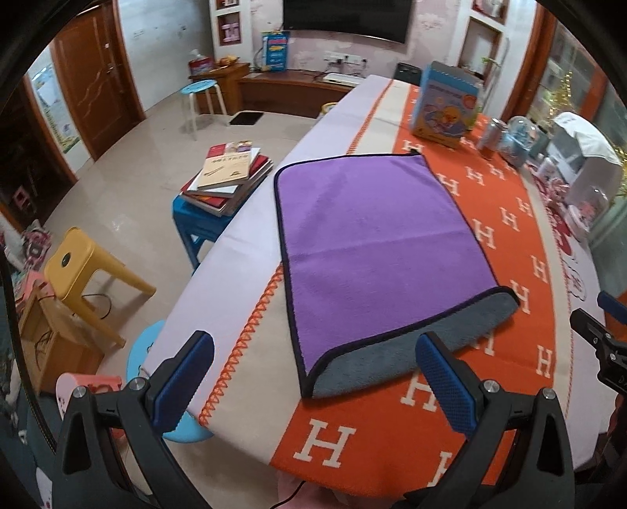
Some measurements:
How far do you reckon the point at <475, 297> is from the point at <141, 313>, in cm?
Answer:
130.5 centimeters
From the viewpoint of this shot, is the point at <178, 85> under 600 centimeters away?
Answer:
yes
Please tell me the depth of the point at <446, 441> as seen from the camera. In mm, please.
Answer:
178 millimeters
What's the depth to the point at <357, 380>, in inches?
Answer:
8.0 inches
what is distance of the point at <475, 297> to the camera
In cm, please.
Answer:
24.6 centimeters
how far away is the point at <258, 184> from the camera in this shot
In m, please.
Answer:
0.717 meters
